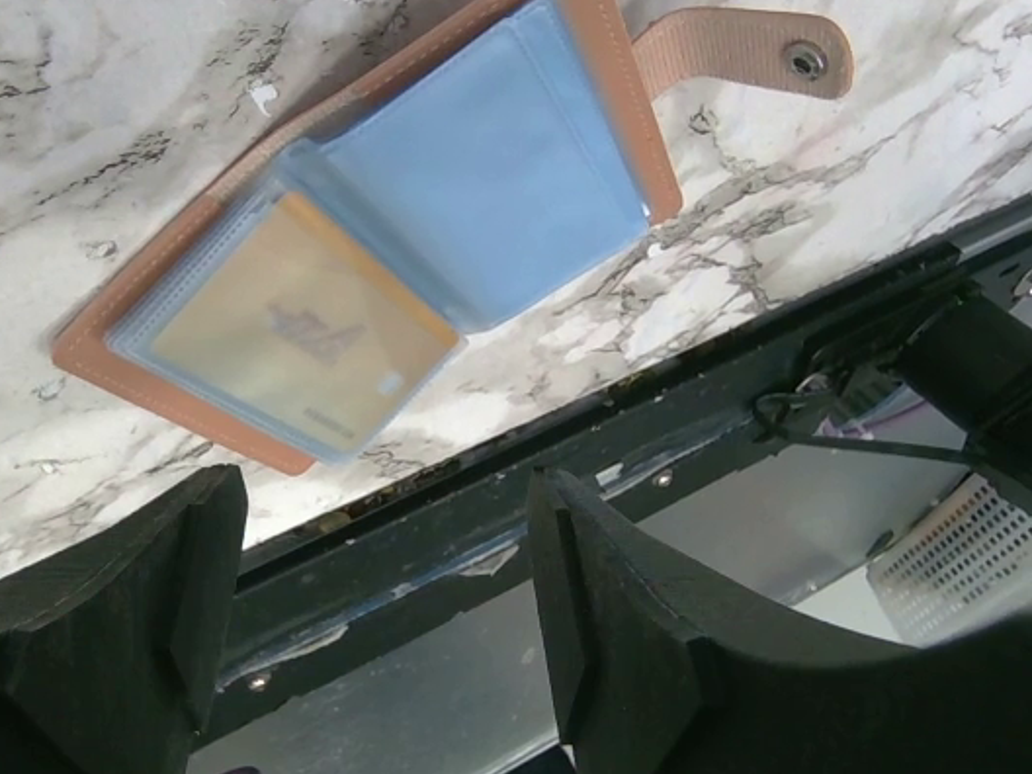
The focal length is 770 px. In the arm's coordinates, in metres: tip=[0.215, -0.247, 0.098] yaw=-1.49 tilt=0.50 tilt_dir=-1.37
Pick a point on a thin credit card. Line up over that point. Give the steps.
Thin credit card: at (298, 335)
Spot straight below the gripper: (255, 278)
Offset right in the picture: about 0.008 m
Offset up in the picture: about -0.023 m
Picture right, in the arm's axes = (cos(yaw), sin(yaw)) = (cos(-1.49), sin(-1.49)) = (0.081, -0.997)
Picture up, in the arm's axes = (-sin(yaw), cos(yaw)) = (0.997, 0.081)
Move = offset right * picture right + offset up * picture up = 0.008 * (0.081, -0.997) + (-0.023) * (0.997, 0.081) = (-0.022, -0.010) m
New position = tip + move = (0.215, -0.247) + (-0.022, -0.010) = (0.193, -0.257) m
Distance to move = sqrt((-0.022)^2 + (-0.010)^2) = 0.024 m
Lined up to begin with (within 0.02 m)? 0.024 >= 0.02, so no
